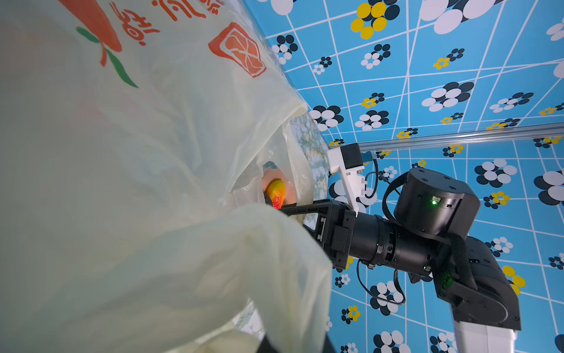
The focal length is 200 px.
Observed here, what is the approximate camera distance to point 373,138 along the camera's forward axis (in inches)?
36.23

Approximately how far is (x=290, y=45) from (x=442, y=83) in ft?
1.588

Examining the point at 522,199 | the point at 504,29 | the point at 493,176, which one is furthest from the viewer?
the point at 493,176

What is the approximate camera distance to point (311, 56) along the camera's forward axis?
0.601 metres

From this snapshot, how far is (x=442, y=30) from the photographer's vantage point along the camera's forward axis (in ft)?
1.592

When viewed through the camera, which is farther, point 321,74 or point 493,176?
point 493,176

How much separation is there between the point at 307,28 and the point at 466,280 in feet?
1.881

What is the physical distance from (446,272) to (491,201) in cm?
71.1

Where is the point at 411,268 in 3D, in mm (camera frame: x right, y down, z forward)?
(147, 123, 248)

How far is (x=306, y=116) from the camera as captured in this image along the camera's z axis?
2.508 feet

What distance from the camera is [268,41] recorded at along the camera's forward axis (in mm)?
571

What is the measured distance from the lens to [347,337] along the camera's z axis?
2.398 feet

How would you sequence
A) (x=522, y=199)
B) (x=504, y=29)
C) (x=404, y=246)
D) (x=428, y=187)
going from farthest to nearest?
1. (x=522, y=199)
2. (x=504, y=29)
3. (x=404, y=246)
4. (x=428, y=187)

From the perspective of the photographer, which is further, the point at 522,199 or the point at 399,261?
the point at 522,199

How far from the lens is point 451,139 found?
2.653 feet

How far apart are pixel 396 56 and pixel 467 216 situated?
0.500 meters

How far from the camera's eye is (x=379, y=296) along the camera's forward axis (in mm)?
737

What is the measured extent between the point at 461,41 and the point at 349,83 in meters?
0.296

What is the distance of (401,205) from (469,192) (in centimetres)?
6.8

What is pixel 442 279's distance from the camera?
0.224 metres

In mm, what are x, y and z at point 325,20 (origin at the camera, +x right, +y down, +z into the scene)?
(79, -342, 505)

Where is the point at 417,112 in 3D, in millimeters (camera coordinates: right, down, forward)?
(460, -178, 737)

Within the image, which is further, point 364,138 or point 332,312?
point 364,138
